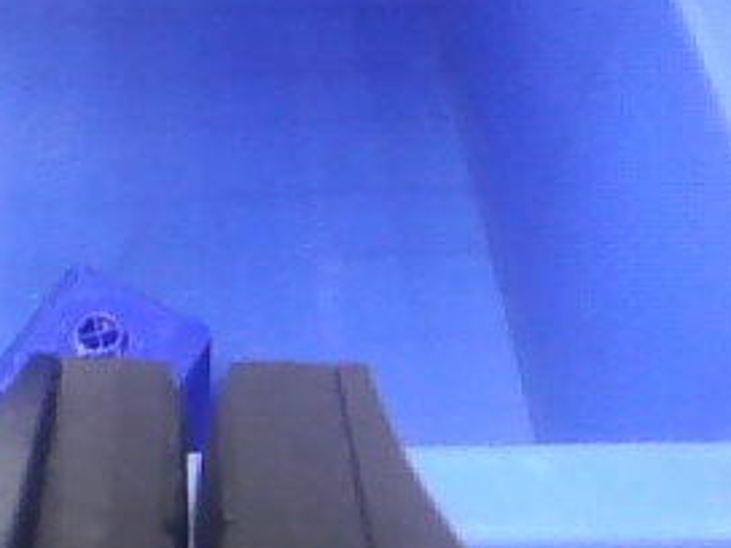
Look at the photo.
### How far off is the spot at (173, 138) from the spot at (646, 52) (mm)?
206 millimeters.

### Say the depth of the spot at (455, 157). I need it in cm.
48.6 centimeters.

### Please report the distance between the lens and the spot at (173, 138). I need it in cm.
48.2 centimeters.

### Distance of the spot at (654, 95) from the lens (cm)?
32.4 centimeters.

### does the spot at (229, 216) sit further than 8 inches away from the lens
Yes.

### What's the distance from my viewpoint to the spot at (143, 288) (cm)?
44.2 centimeters.

